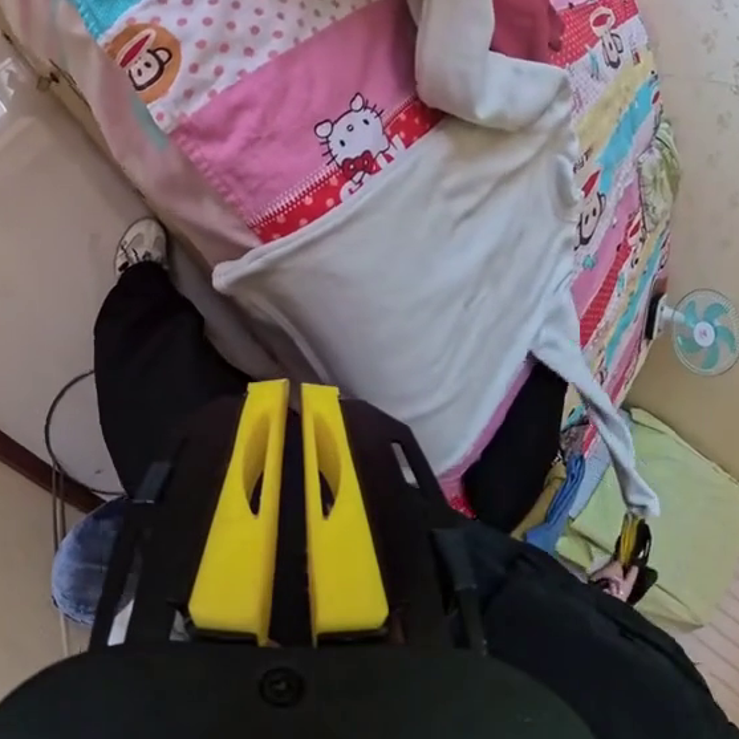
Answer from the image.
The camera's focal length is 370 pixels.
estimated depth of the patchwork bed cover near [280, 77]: 0.269 meters
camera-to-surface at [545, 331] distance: 0.725 meters
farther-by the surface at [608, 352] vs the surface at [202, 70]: 0.985 meters
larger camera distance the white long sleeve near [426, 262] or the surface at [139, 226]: the surface at [139, 226]
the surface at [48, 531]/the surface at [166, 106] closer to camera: the surface at [166, 106]
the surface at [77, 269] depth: 0.666 meters
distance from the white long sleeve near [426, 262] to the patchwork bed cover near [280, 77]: 0.257 meters
